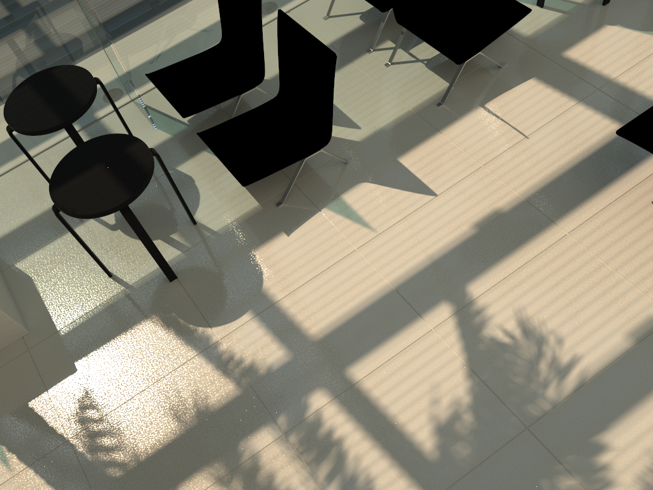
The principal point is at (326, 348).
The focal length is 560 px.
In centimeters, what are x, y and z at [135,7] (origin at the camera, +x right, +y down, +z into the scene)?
(-154, -274, 448)

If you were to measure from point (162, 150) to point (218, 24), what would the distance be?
1.34 meters

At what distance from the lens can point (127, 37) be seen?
460 centimetres

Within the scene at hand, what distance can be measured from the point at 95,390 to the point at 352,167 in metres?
2.45

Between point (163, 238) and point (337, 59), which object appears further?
point (337, 59)

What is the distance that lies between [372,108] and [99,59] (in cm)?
229

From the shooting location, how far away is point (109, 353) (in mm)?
3795

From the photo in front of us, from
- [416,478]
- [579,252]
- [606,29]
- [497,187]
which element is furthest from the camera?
[606,29]

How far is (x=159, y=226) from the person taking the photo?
4.25 metres

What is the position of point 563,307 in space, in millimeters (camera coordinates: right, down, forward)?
(1463, -255, 3433)

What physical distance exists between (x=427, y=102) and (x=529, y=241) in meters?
1.55

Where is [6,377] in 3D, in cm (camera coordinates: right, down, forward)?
(-220, 20, 383)

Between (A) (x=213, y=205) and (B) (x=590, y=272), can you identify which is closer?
(B) (x=590, y=272)

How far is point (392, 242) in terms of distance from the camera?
385 centimetres

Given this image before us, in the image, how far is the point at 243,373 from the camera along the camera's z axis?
356cm

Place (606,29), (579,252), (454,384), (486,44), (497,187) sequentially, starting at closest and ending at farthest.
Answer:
(454,384) → (579,252) → (497,187) → (486,44) → (606,29)

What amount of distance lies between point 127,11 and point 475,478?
4.41 metres

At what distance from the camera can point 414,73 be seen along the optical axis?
4.60 m

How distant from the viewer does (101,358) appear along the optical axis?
12.4 feet

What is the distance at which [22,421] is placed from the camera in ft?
12.0

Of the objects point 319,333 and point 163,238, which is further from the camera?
point 163,238

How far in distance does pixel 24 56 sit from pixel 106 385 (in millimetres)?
2694

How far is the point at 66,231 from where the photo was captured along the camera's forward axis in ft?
14.4
